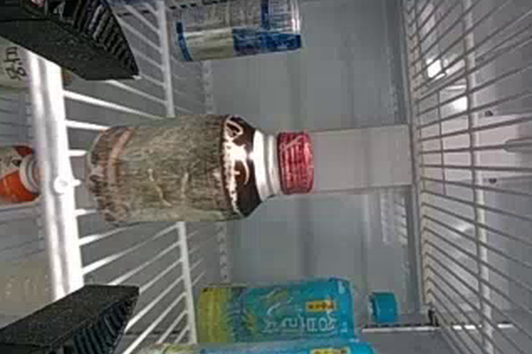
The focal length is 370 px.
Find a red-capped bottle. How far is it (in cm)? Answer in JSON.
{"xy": [192, 168], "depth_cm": 19.9}
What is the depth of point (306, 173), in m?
0.216
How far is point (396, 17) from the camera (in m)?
0.501
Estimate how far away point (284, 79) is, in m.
0.521
